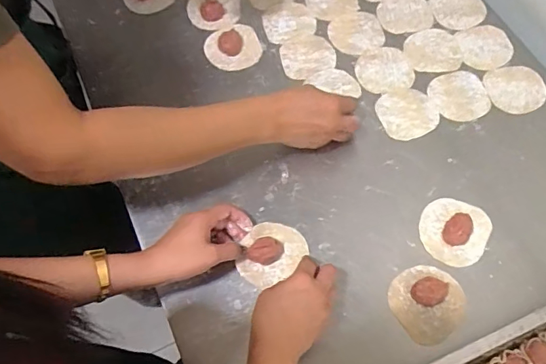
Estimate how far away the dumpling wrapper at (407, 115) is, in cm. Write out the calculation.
Edges: (376, 115), (440, 115)
Physical span ≈ 8.7 cm
Span in pixels = 440 - 376 = 64 px
Focal length ≈ 470 px
Distance = focal length × physical span / span in pixels = 470 × 8.7 / 64 = 63.9 cm
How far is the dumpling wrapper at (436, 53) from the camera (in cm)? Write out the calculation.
Edges: (403, 50), (460, 51)
Physical span ≈ 8.4 cm
Span in pixels = √((460 - 403)² + (51 - 50)²) = 57 px
Distance = focal length × physical span / span in pixels = 470 × 8.4 / 57 = 69.3 cm
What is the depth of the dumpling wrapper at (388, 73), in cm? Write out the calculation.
Edges: (354, 70), (413, 70)
Physical span ≈ 8.5 cm
Span in pixels = 413 - 354 = 59 px
Distance = focal length × physical span / span in pixels = 470 × 8.5 / 59 = 67.7 cm
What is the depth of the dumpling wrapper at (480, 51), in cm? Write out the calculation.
Edges: (462, 60), (511, 43)
Physical span ≈ 7.6 cm
Span in pixels = √((511 - 462)² + (60 - 43)²) = 52 px
Distance = focal length × physical span / span in pixels = 470 × 7.6 / 52 = 68.7 cm
